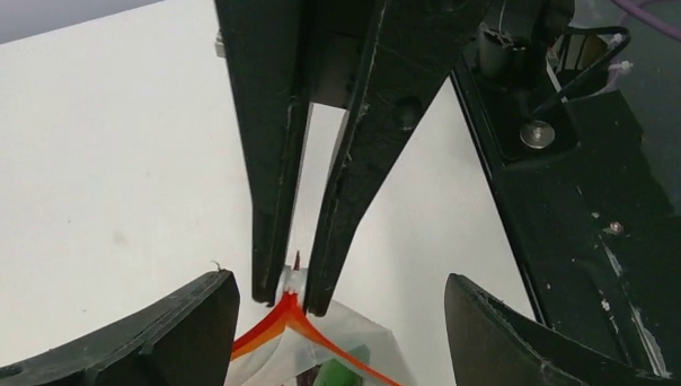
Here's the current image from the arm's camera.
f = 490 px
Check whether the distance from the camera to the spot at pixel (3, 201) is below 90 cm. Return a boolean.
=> true
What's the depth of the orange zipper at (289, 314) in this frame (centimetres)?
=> 16.0 cm
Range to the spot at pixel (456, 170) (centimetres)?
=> 44.7 cm
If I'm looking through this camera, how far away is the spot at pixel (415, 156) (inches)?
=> 18.2 in
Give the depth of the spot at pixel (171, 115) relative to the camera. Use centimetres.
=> 54.2 cm
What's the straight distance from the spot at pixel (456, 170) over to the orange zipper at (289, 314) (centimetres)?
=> 31.7 cm
